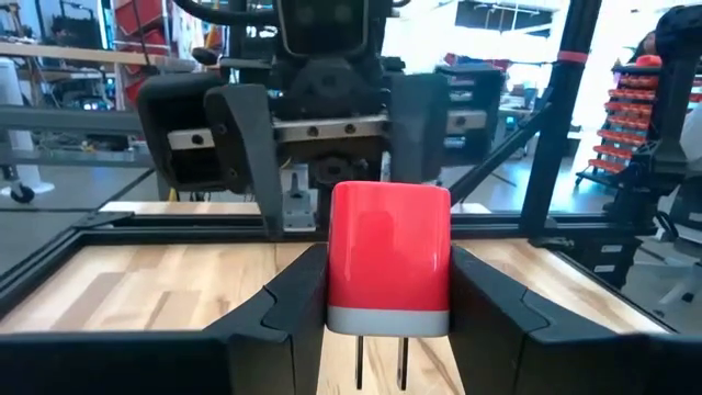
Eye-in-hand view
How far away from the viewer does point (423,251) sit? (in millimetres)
86 mm
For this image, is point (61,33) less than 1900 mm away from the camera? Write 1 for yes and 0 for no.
0
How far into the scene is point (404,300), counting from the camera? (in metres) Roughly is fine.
0.08 m
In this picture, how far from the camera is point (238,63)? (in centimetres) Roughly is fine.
80 cm
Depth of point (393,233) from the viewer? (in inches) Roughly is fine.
3 in
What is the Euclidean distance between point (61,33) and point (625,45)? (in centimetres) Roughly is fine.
533 cm
